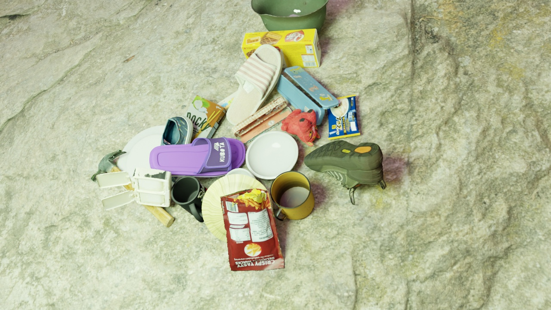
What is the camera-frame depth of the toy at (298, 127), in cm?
111.4
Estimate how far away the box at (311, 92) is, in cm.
116.3
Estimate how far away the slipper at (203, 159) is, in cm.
106.8
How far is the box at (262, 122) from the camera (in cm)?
116.2
